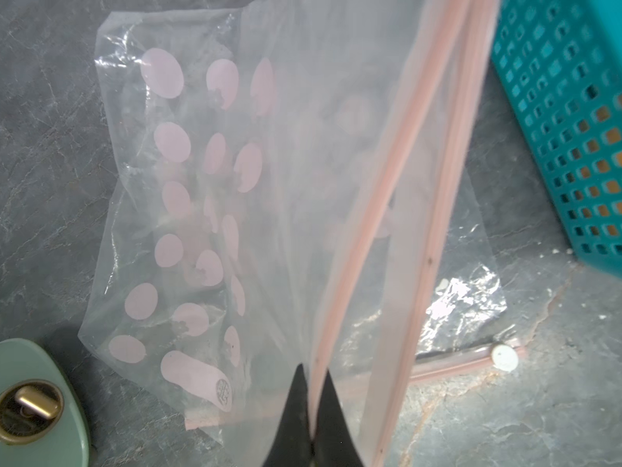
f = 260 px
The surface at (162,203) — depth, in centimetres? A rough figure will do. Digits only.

23

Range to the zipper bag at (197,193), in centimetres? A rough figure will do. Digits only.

23

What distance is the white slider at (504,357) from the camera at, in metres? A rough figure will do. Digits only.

0.18

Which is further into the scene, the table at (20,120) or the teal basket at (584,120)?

table

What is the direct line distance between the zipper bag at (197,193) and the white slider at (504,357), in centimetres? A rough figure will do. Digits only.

26

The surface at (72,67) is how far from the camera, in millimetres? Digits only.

256

